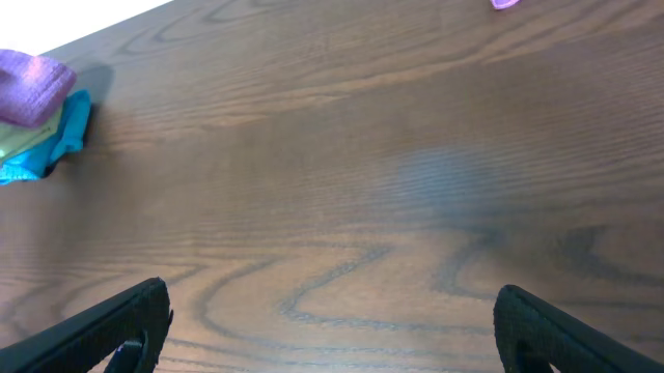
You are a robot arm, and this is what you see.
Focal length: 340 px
Camera-wise, point (33, 267) or point (626, 19), which is closer? Answer: Looks like point (626, 19).
How far is point (265, 337) from where the picture was taken (centimetres)? Answer: 29.8 centimetres, roughly.
Give me the range from the camera to point (24, 131). (in centimetres) Answer: Close to 49.1 centimetres.
is the camera less than 40 centimetres away from point (642, 219)
(yes/no) Answer: yes
How far is point (233, 241) from where the picture was taken (centimetres)? Answer: That's 35.3 centimetres.
Work out how far point (233, 241) is from point (626, 19). (in centimetres) Answer: I get 43.4 centimetres.
Need depth of point (524, 183) from the camera. (in centimetres) Answer: About 27.8 centimetres from the camera.
